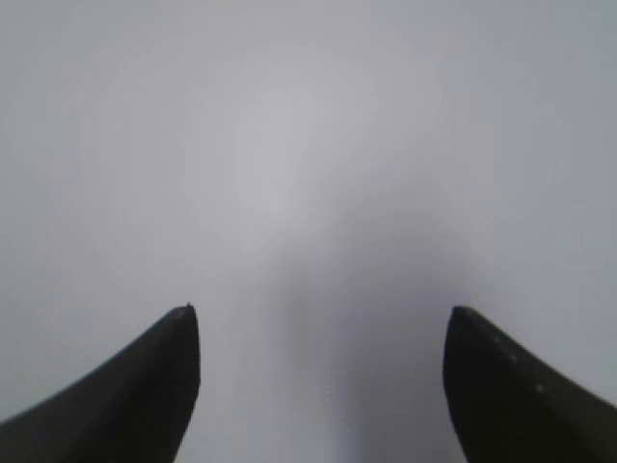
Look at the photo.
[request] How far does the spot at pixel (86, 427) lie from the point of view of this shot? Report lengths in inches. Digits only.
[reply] 2.7
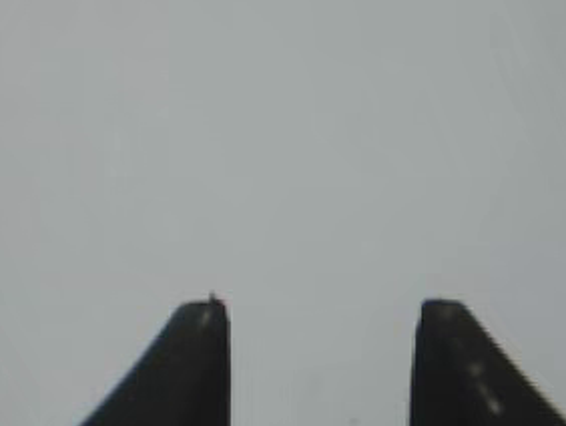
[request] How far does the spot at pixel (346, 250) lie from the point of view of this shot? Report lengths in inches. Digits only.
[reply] 14.2
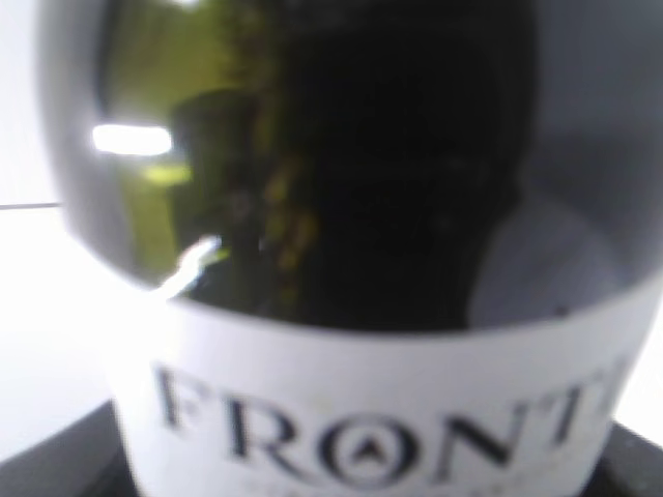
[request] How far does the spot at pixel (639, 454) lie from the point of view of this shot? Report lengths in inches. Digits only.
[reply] 2.8
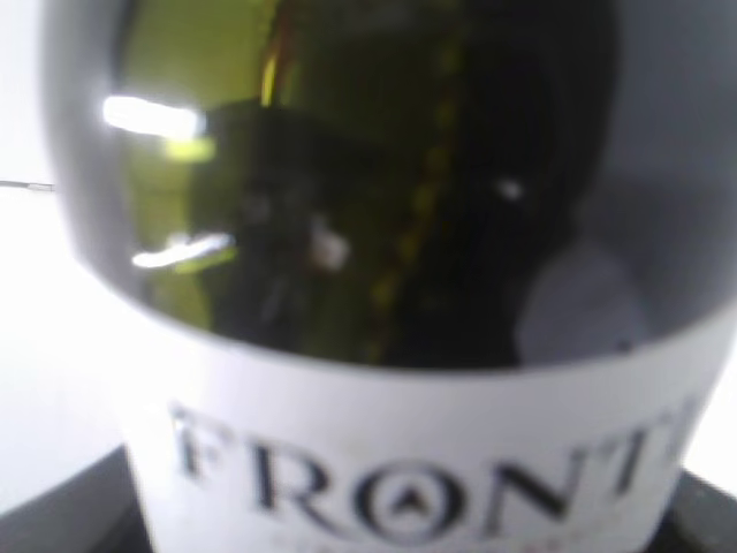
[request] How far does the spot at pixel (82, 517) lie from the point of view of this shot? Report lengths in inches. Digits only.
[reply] 2.6
